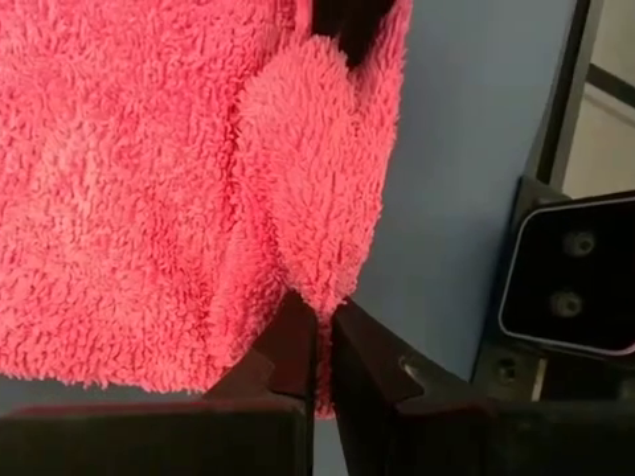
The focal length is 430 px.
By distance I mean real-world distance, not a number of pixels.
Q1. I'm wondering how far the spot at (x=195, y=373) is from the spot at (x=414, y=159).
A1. 9.7 cm

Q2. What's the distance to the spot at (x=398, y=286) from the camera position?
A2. 14.2 cm

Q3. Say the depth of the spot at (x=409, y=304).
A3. 14.3 cm

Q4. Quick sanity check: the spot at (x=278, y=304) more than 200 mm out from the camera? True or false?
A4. False

